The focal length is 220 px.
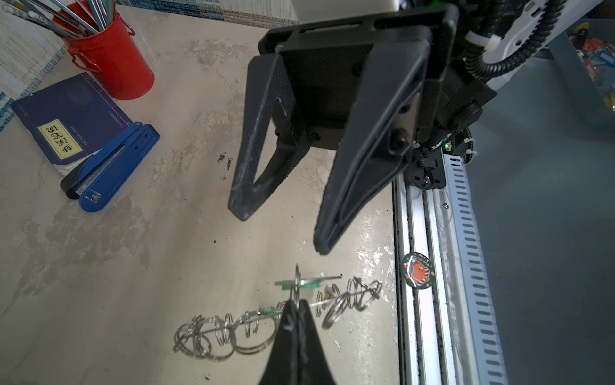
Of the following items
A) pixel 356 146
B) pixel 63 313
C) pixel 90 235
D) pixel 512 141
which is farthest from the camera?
pixel 512 141

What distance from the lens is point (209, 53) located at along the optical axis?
0.492 meters

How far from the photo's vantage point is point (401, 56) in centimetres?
8.4

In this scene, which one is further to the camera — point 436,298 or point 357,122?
point 436,298

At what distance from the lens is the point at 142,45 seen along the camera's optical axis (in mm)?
491

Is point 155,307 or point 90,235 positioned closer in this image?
point 155,307

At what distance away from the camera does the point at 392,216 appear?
14.34 inches

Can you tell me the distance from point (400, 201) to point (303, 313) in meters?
0.346

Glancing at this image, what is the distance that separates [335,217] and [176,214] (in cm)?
33.1

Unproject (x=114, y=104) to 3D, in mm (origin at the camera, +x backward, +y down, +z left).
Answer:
(-411, -145, 343)

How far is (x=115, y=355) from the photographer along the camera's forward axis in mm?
271

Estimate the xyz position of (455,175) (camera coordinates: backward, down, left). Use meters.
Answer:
(-0.399, -0.017, -0.297)

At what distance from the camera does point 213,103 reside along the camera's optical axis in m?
0.436

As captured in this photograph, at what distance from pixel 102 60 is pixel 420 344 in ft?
2.081

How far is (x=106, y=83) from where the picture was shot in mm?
395

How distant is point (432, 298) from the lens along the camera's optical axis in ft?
1.042

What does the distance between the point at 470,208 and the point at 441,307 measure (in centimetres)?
17.0

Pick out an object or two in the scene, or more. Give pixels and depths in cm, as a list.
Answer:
- green tag (306, 283): 31.3 cm
